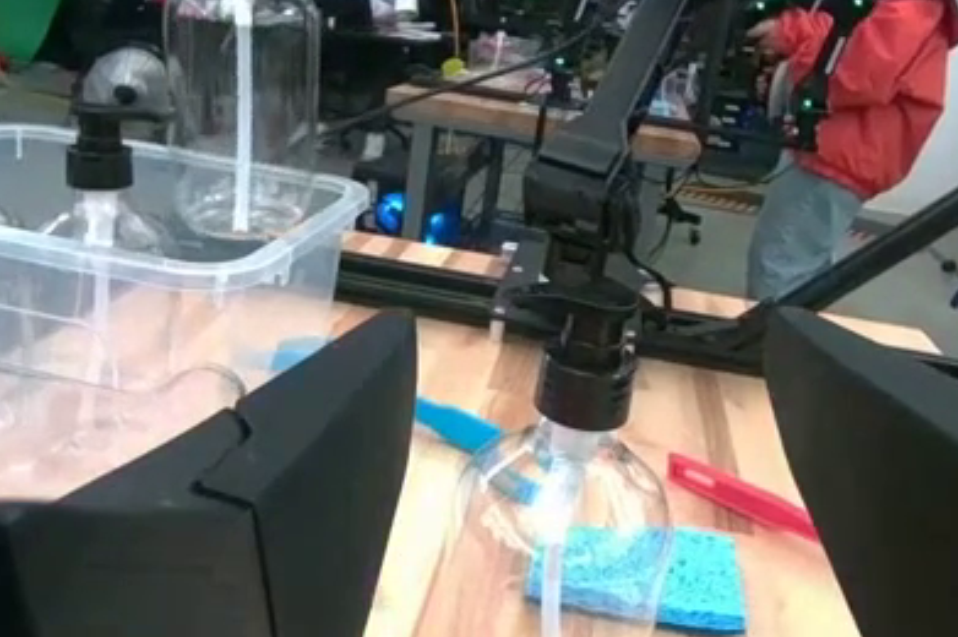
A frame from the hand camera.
Question: To push the sponge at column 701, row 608 aside, should the gripper travel along the right or left part of the frame?
A. right
B. left
Answer: A.

Question: For a person standing where the camera is and facing the same way, which hand, right or left, is farther from the sponge?
A. left
B. right
Answer: A.

